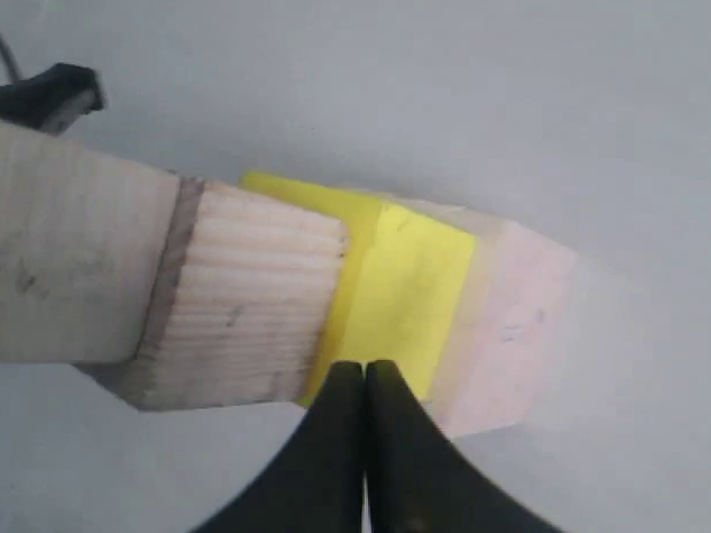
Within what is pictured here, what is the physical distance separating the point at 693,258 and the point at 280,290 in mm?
176

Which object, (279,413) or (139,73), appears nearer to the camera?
(279,413)

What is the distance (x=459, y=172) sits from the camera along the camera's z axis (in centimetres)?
29.7

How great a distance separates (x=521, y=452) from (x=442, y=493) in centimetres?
20.5

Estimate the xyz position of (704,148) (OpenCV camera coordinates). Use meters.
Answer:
(0.141, -0.048, 0.228)

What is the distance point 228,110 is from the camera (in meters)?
0.431

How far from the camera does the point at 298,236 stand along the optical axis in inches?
5.41

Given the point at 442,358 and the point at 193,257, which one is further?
the point at 442,358

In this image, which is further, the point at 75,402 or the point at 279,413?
the point at 75,402

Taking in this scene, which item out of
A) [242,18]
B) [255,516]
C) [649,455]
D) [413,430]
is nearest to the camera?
[255,516]

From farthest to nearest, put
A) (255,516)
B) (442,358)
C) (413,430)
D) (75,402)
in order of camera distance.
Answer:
(75,402) → (442,358) → (413,430) → (255,516)

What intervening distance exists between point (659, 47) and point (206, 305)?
0.227 meters

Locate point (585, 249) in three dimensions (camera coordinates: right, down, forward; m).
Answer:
(0.102, -0.008, 0.252)

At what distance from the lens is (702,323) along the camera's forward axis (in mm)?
222

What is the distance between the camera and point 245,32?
1.414 feet

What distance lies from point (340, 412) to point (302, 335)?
5.6 centimetres

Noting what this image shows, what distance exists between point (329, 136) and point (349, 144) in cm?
1.9

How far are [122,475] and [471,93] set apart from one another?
1.228ft

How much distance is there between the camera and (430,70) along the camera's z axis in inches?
12.49

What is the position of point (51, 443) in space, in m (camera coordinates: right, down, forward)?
(-0.270, 0.156, 0.513)

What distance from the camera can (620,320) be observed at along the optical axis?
0.240 meters

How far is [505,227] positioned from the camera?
19.4cm

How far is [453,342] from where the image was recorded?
198 mm
